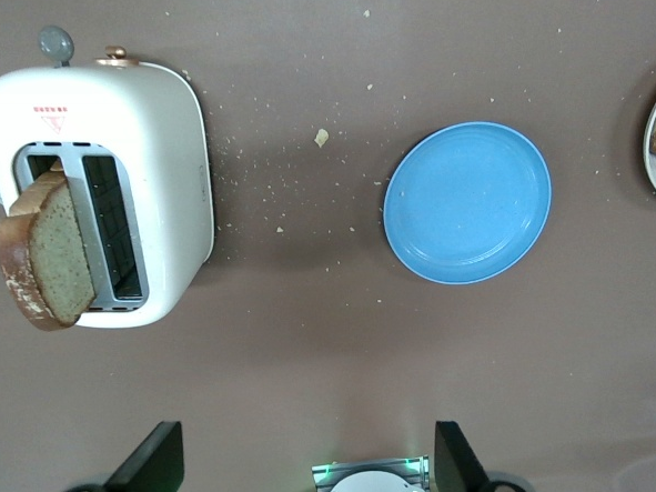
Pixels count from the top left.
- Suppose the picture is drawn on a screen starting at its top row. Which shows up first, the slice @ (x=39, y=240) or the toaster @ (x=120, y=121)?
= the toaster
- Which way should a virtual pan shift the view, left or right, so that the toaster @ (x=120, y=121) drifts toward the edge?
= right
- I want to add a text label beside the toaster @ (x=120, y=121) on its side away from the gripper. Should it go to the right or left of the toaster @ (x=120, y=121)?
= left
